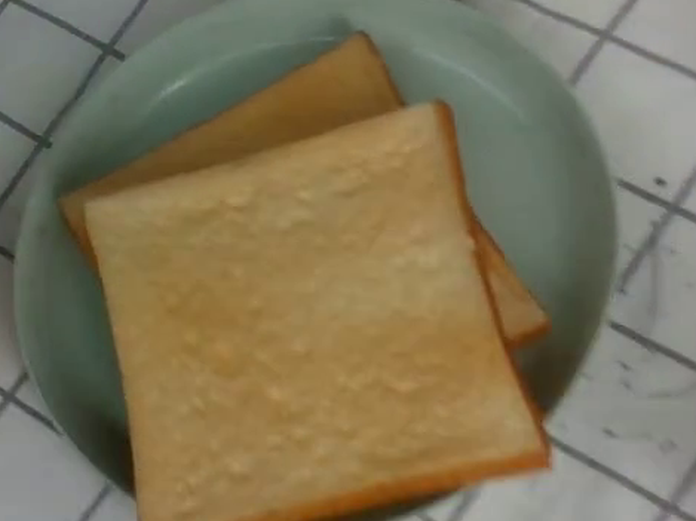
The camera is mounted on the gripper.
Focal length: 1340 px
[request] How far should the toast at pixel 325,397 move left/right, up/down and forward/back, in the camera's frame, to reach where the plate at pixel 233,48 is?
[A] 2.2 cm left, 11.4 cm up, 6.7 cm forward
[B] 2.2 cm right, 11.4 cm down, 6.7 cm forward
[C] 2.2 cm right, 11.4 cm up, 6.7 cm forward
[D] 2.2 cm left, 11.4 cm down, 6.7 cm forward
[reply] [A]
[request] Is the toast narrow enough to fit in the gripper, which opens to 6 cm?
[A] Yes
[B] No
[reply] [B]
